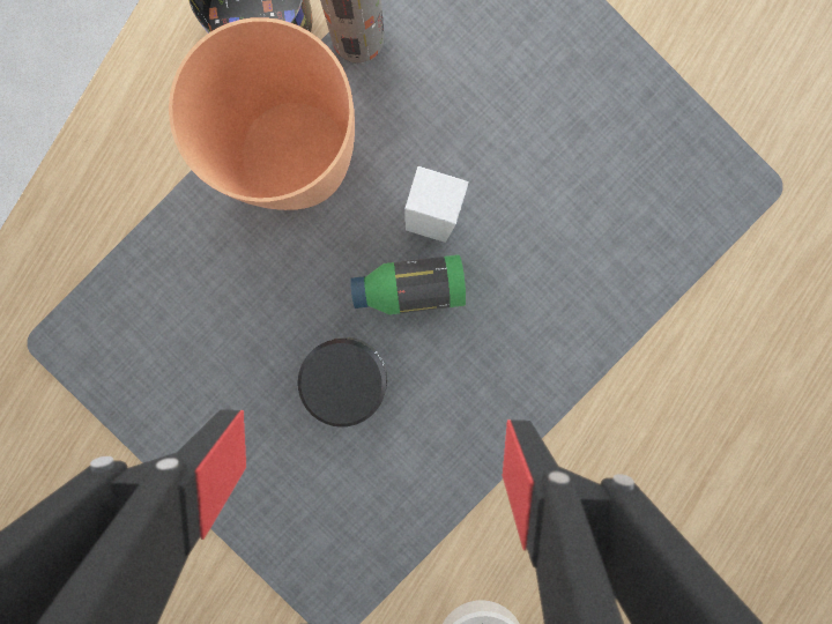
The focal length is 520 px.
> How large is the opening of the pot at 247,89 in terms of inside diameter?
Approx. 13.7 cm
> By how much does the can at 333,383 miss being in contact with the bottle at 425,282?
Approx. 3.0 cm
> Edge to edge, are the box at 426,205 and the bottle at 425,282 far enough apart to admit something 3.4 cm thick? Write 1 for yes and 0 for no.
0
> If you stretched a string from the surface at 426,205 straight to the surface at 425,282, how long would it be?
Approx. 8.8 cm
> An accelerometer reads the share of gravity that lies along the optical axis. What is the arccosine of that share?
Approx. 1 deg
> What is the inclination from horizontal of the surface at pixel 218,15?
Approx. 0 deg
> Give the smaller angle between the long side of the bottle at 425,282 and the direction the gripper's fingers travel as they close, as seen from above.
Approx. 9 deg
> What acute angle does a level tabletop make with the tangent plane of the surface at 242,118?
Approx. 78 deg
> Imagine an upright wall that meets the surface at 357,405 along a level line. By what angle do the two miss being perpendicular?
Approx. 0 deg
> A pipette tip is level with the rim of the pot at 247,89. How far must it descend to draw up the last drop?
Approx. 11.8 cm
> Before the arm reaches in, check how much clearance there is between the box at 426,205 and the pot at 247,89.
Approx. 5.8 cm
